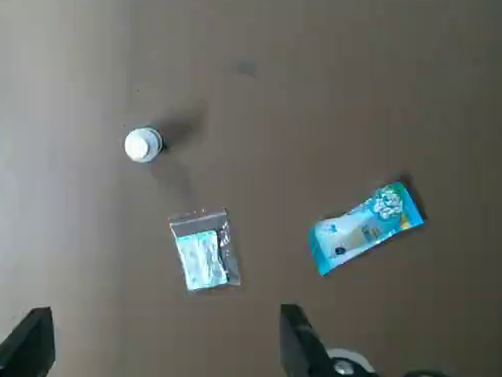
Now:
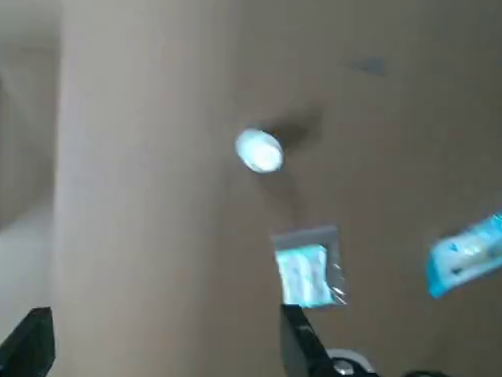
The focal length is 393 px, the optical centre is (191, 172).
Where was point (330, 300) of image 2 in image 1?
[226, 281]
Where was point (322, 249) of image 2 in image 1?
[215, 233]
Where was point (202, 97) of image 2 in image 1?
[98, 101]
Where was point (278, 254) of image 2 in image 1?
[176, 239]
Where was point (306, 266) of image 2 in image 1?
[201, 249]
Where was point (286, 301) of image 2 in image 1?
[186, 283]
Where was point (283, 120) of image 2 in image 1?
[171, 117]
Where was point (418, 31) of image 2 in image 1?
[281, 36]
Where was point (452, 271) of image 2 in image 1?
[335, 250]
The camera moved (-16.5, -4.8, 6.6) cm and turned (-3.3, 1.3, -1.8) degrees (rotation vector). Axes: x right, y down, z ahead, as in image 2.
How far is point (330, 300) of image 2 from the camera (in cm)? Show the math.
In image 1: (226, 281)
Lens distortion: small
With the camera's turn undone = (226, 281) rotated by (3.3, -1.3, 1.8) degrees = (214, 258)
Shift in x = 214 - 330 = -116 px
Pixels from centre = 214 - 191 = 23 px
Depth = (focal length * move right - pixels from centre * move ahead) / shift = (393 * (-16.5) - 23 * 6.6) / (-116) = (-6484.5 - 151.8) / (-116) = -6636.3 / (-116) = 57.2 cm
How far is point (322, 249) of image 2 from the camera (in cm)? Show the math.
In image 1: (215, 233)
Lens distortion: small
With the camera's turn undone = (215, 233) rotated by (3.3, -1.3, 1.8) degrees = (204, 211)
Shift in x = 204 - 322 = -118 px
Pixels from centre = 204 - 191 = 13 px
Depth = (focal length * move right - pixels from centre * move ahead) / shift = (393 * (-16.5) - 13 * 6.6) / (-118) = (-6484.5 - 85.8) / (-118) = -6570.3 / (-118) = 55.7 cm
